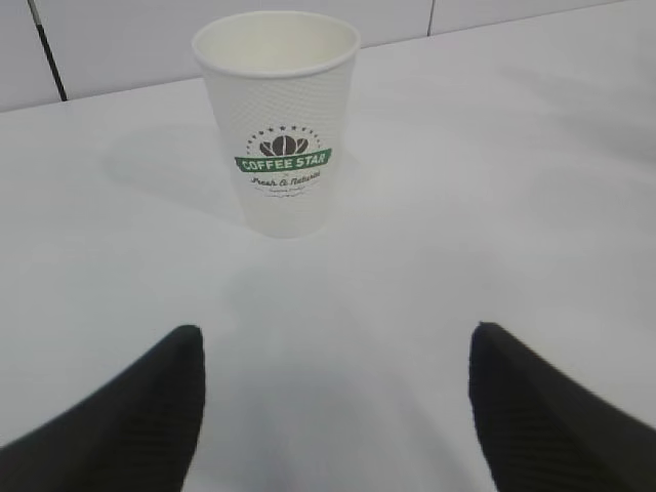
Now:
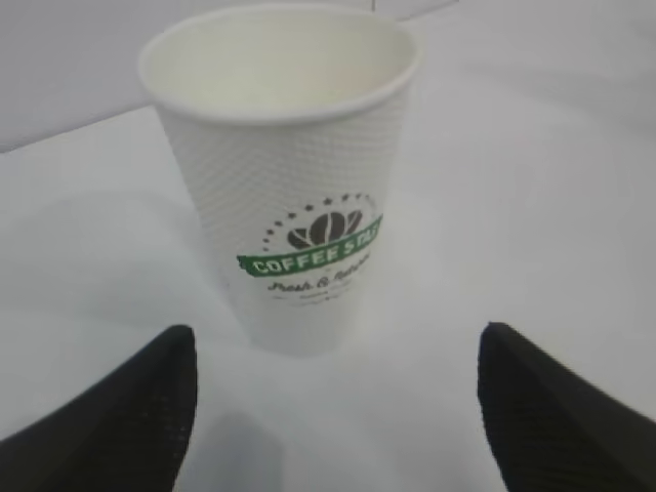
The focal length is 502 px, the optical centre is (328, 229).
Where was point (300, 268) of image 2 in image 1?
[268, 169]
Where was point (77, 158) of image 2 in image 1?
[172, 100]
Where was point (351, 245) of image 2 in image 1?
[301, 161]
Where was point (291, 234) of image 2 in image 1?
[261, 145]
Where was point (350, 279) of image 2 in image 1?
[303, 186]
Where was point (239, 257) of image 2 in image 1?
[235, 158]
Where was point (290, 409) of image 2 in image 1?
[256, 262]
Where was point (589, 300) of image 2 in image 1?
[484, 243]
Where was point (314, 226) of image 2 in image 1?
[274, 142]
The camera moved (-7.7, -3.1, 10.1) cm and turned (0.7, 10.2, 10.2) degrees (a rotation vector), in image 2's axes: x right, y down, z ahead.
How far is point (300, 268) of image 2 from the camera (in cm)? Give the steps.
Match in image 1: (268, 169)
Lens distortion: small
Corrected for the turn = (268, 169) rotated by (-0.7, -10.2, -10.2) degrees = (165, 193)
Parallax in x = 165 - 300 = -135 px
Pixels from centre = 165 - 328 = -163 px
Depth = (focal length * move right - pixels from centre * move ahead) / parallax = (502 * (-7.7) - (-163) * 10.1) / (-135) = (-3865.4 - (-1646.3)) / (-135) = -2219.1 / (-135) = 16.4 cm
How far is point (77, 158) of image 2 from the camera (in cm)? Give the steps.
Match in image 1: (172, 100)
Lens distortion: small
Corrected for the turn = (172, 100) rotated by (-0.7, -10.2, -10.2) degrees = (46, 137)
Parallax in x = 46 - 77 = -31 px
Pixels from centre = 46 - 328 = -282 px
Depth = (focal length * move right - pixels from centre * move ahead) / parallax = (502 * (-7.7) - (-282) * 10.1) / (-31) = (-3865.4 - (-2848.2)) / (-31) = -1017.2 / (-31) = 32.8 cm
